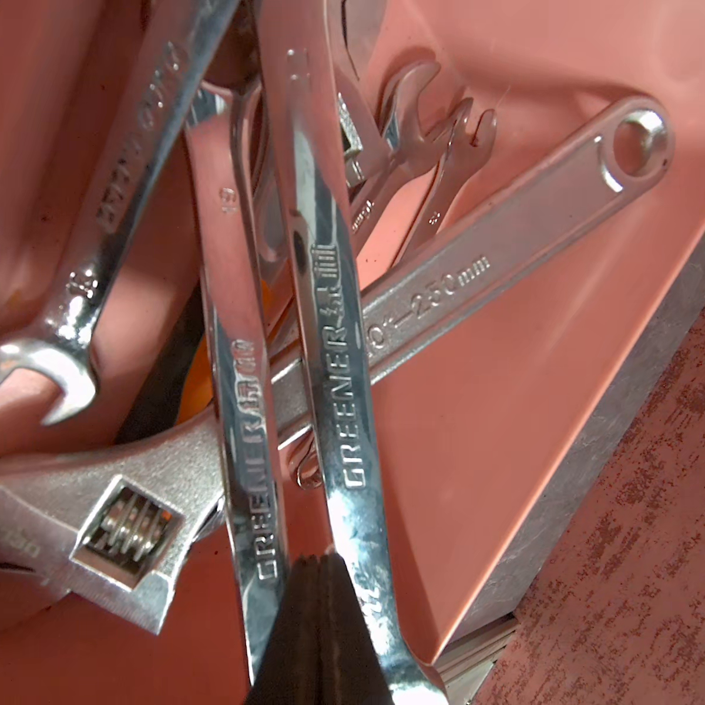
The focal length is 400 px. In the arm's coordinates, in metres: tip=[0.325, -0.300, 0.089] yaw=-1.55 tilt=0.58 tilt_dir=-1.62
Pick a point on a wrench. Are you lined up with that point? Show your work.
Wrench: pixel (46, 348)
Where the gripper would land: (292, 531)
Error right in the picture ~ -0.042 m
Error up in the picture ~ 0.039 m
Picture right, in the arm's axes = (cos(yaw), sin(yaw)) = (cos(-1.55), sin(-1.55)) = (0.021, -1.000)
Picture up, in the arm's axes = (-sin(yaw), cos(yaw)) = (1.000, 0.021)
Move = error right * picture right + error up * picture up = -0.042 * (0.021, -1.000) + 0.039 * (1.000, 0.021) = (0.038, 0.043) m
Goal = tip + move = (0.325, -0.300) + (0.038, 0.043) = (0.363, -0.257) m
Length of the move = sqrt(0.038**2 + 0.043**2) = 0.057 m
Lined up (within 0.02 m)? 0.057 >= 0.02, so no
